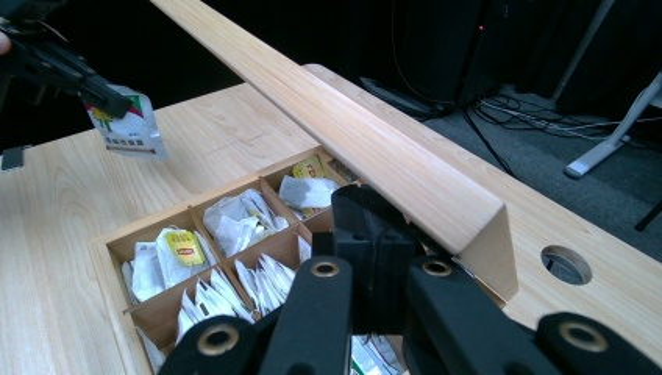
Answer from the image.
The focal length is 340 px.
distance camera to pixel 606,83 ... 1722 millimetres
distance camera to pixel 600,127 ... 1764 millimetres
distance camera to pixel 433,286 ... 65 millimetres
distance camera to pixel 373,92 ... 1805 millimetres
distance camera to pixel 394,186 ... 81 millimetres
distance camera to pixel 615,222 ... 1304 millimetres
